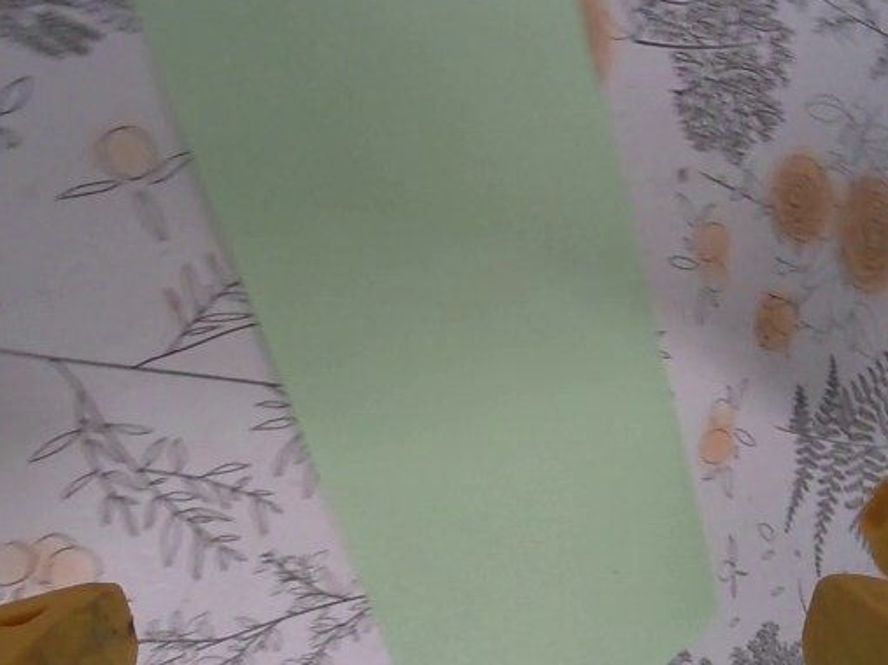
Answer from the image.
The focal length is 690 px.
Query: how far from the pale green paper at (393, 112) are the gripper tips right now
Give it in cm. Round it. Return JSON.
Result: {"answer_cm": 10}
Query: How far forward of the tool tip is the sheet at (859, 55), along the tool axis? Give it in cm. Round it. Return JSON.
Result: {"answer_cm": 18}
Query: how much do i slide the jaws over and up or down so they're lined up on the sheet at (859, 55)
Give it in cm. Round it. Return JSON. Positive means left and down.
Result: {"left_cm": -13, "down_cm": -7}
